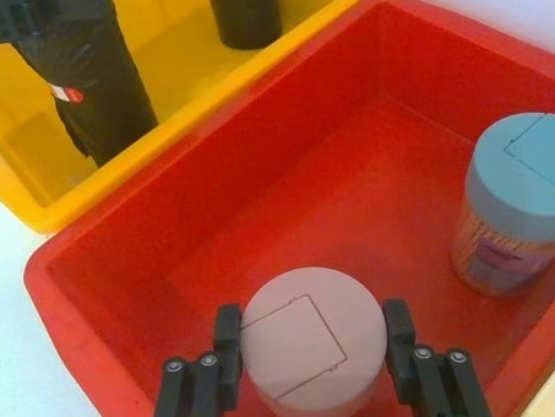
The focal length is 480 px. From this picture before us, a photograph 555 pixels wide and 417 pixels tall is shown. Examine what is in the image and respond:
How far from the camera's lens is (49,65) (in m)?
0.241

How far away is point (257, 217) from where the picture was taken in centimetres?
28.1

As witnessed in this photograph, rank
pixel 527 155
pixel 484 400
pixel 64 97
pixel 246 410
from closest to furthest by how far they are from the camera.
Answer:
pixel 484 400 → pixel 527 155 → pixel 246 410 → pixel 64 97

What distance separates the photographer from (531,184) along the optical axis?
0.567 feet

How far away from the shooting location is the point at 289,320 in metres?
0.162

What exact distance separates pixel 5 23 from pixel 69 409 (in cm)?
18.3

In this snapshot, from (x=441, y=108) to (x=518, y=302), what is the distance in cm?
12.1

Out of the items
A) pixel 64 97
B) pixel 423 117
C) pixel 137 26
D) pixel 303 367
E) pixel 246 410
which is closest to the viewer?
pixel 303 367

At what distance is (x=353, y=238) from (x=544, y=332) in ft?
0.403

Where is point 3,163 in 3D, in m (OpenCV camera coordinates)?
(-0.136, -0.022, 0.242)

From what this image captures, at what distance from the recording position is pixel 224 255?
27.2 centimetres

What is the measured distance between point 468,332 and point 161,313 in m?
0.158

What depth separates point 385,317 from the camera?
0.522 ft

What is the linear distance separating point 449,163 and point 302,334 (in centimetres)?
16.6

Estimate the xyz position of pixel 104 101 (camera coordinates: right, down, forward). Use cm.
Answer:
(-9.3, -5.8, 26.6)

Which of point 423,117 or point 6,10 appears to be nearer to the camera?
point 6,10

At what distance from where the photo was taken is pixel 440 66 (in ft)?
0.876

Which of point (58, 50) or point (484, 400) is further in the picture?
point (58, 50)

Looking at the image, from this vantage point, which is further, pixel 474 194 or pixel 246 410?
pixel 246 410

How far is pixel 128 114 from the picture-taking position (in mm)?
281

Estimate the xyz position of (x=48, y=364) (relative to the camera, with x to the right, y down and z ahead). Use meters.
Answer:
(-0.124, 0.085, 0.259)

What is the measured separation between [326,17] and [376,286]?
14.9 cm

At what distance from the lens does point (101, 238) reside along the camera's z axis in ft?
0.729
